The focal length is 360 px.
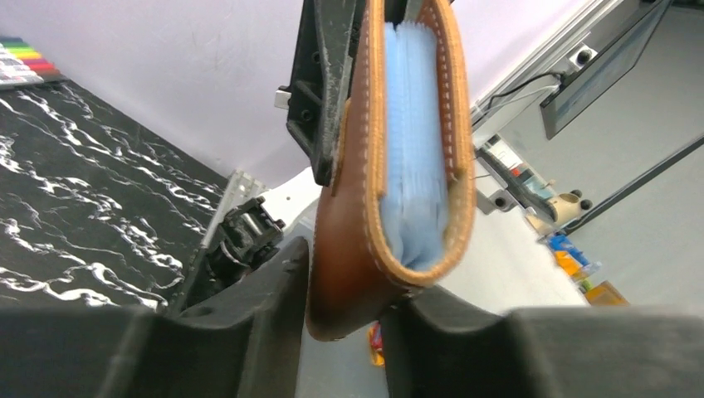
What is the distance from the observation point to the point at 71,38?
2.072ft

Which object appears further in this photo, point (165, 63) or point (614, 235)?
point (614, 235)

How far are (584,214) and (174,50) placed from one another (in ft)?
9.65

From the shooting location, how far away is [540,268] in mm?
2536

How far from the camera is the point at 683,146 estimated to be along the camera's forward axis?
8.061 feet

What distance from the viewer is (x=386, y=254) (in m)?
0.07

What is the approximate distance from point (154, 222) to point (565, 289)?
2.56 m

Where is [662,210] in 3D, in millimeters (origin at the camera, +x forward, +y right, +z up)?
(2358, 2108, -52)

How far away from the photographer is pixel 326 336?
0.12 metres

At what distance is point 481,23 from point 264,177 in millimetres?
524

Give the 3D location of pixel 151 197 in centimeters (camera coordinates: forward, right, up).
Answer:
(59.1, -32.2, 0.8)

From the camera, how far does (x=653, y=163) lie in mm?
2549

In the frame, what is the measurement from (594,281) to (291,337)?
9.470ft

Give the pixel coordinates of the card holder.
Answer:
[349,249]

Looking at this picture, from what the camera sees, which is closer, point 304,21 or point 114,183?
point 304,21

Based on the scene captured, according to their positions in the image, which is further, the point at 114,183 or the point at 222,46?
the point at 222,46

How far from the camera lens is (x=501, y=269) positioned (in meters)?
2.73

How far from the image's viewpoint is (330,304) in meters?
0.10
